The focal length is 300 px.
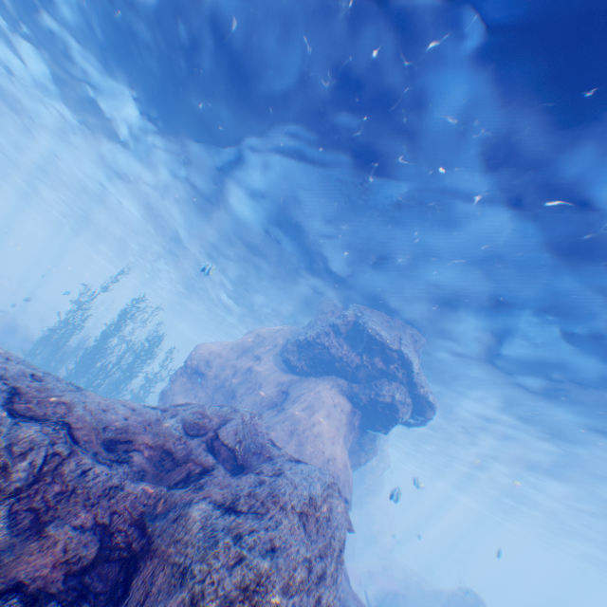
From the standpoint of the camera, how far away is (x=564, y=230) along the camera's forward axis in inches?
286

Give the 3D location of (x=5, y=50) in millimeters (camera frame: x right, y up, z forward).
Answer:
(-13613, 11536, 13852)

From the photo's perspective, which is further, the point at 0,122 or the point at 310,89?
the point at 0,122

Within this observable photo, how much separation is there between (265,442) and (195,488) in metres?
2.77

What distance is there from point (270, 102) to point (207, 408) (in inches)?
334

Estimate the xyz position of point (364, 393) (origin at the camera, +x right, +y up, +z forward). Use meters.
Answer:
(2.60, -3.81, 12.89)

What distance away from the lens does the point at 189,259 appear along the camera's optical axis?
24.5m

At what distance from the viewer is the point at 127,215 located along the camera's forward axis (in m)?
23.8

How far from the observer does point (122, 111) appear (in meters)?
12.8

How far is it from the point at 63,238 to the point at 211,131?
56.9 m

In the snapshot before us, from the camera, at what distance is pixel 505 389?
1473 centimetres

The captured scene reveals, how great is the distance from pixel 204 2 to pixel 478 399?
20.4 metres

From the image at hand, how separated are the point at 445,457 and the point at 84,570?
38.1 m

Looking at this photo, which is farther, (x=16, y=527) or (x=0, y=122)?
(x=0, y=122)

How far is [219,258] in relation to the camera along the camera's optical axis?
20.8 meters

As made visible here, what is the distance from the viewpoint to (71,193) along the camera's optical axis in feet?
89.2

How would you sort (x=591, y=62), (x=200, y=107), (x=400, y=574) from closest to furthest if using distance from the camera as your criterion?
(x=591, y=62), (x=200, y=107), (x=400, y=574)

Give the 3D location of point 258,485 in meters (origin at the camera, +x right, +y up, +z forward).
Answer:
(-0.73, -2.95, 4.93)

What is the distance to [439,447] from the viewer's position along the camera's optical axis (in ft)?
102

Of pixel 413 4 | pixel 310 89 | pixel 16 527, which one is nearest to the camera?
pixel 16 527

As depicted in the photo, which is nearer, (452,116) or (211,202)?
(452,116)

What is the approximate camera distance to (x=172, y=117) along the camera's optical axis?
1146cm

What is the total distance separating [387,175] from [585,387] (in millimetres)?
11111
